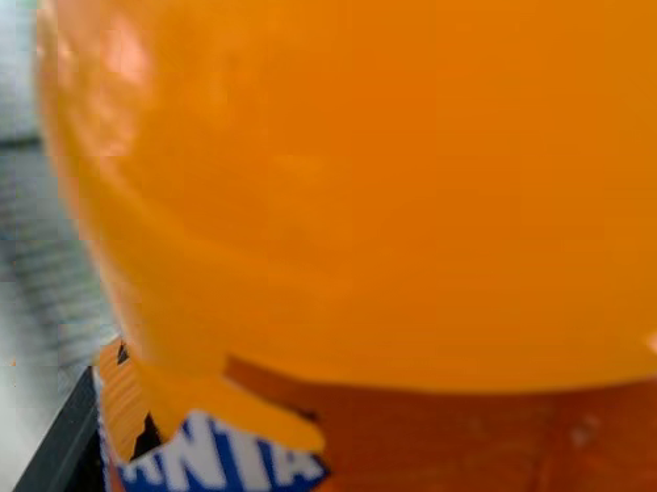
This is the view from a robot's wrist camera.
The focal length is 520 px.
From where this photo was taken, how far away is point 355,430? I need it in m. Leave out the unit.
0.056
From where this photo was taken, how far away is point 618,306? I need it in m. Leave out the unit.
0.096
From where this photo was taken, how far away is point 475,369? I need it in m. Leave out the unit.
0.076
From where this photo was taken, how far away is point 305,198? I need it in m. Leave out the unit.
0.106
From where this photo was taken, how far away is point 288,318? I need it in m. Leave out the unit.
0.093
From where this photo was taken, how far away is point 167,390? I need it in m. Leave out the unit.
0.063
